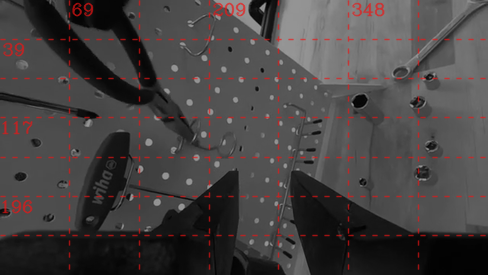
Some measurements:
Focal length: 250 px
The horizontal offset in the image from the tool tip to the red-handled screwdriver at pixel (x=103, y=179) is 11.4 cm to the left.
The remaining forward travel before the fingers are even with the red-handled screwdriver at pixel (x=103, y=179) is 6.1 cm.
